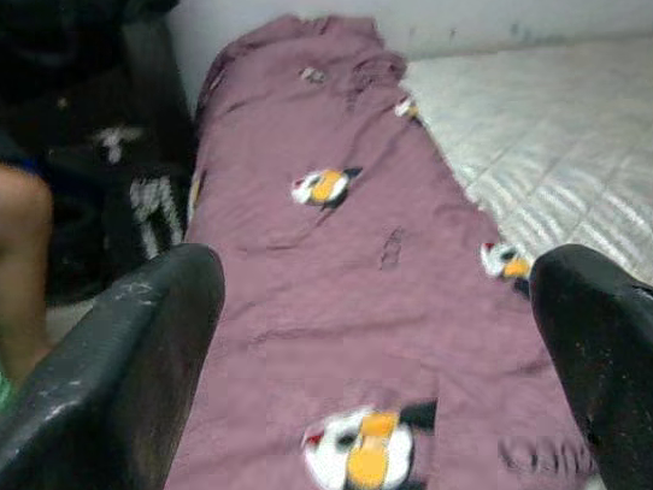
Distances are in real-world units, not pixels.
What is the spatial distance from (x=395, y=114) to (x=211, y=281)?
0.947 m

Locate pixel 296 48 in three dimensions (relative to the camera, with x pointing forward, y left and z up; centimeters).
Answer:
(118.8, 7.1, 47.5)

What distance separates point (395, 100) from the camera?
3.422 feet

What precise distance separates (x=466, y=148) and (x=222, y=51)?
0.726 m

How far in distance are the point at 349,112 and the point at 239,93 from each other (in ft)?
0.844

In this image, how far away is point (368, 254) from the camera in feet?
2.135

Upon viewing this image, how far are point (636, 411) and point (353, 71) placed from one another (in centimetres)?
116.5

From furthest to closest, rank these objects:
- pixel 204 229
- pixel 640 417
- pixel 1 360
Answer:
pixel 1 360, pixel 204 229, pixel 640 417

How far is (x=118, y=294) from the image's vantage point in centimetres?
7.4

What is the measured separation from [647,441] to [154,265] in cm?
7.8

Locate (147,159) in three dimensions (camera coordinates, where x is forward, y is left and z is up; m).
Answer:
(1.096, 0.393, 0.188)

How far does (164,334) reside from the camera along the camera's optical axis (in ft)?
0.238

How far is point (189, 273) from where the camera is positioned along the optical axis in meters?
0.086

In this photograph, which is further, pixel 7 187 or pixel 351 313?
pixel 7 187

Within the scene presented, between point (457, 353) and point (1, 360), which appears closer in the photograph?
point (457, 353)

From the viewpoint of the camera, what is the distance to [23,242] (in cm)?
84.7

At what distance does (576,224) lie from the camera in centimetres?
69.0

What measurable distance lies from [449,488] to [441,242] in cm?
35.3

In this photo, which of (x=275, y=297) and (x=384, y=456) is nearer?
(x=384, y=456)

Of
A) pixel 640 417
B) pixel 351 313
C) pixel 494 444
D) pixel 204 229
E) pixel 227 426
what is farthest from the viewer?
pixel 204 229

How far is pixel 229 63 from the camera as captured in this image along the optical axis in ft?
4.016

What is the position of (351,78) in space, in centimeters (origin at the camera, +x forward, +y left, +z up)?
(112.6, -5.7, 38.3)

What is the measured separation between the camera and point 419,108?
107.8cm
